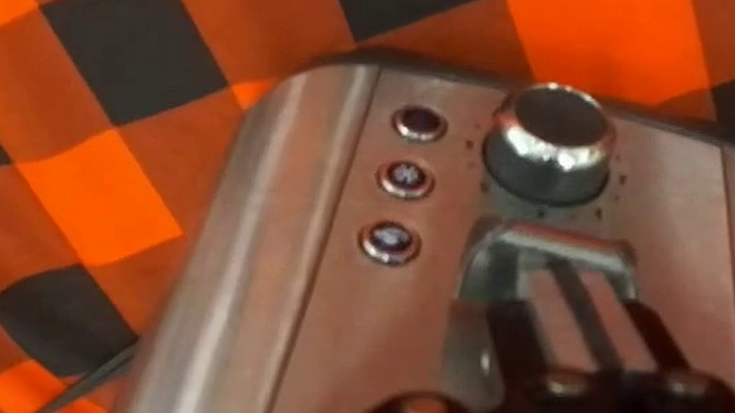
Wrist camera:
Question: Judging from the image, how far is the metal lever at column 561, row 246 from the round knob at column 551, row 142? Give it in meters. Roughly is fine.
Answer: 0.03m.

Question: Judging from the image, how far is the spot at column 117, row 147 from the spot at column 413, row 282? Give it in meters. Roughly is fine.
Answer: 0.14m.

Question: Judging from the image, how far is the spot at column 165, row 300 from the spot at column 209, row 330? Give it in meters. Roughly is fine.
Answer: 0.03m.

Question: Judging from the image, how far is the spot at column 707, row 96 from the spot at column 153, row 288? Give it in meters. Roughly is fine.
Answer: 0.19m.

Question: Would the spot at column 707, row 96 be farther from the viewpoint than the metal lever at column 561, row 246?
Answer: Yes.

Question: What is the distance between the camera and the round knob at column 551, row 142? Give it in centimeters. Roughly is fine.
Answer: 21cm.

